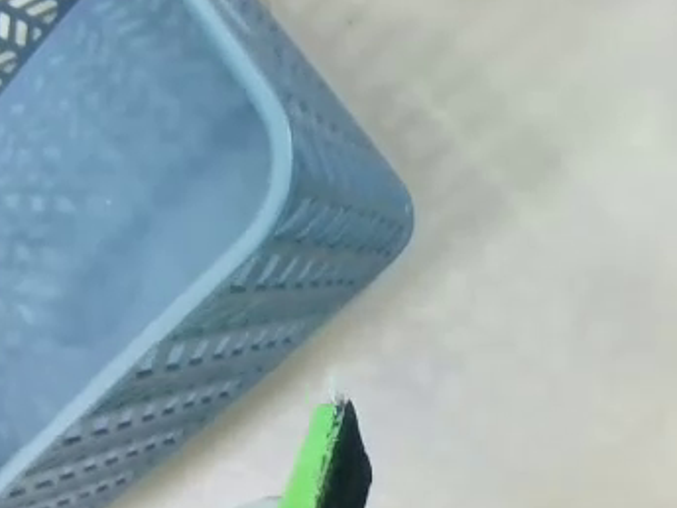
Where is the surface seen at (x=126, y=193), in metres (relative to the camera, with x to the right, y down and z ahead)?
(-0.095, -0.026, 0.310)

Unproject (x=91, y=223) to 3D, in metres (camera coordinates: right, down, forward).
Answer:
(-0.114, -0.013, 0.318)

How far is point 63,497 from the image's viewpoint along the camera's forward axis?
0.759 ft

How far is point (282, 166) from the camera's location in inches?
5.51

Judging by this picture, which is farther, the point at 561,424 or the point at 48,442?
the point at 561,424

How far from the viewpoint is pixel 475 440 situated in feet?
0.823

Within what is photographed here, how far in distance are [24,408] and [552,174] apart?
0.272m

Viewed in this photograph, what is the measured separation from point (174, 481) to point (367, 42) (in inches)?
8.00

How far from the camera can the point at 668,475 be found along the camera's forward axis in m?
0.223

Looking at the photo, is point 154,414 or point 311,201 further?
point 154,414

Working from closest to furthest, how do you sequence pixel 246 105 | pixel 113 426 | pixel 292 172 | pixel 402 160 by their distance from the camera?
pixel 292 172
pixel 113 426
pixel 402 160
pixel 246 105

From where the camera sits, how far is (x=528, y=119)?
0.810ft

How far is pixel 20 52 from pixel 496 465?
0.971 ft

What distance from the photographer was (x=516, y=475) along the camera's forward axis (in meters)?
0.245

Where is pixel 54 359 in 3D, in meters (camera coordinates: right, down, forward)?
(-0.137, 0.052, 0.326)

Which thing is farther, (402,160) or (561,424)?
(402,160)

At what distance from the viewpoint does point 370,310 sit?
0.880ft

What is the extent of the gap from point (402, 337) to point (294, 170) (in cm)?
13.5

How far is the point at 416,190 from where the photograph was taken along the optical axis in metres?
0.263

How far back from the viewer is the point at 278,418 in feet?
0.922

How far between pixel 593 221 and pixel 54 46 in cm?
26.8

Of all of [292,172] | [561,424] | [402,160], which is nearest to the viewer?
[292,172]

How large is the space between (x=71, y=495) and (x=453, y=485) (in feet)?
0.455
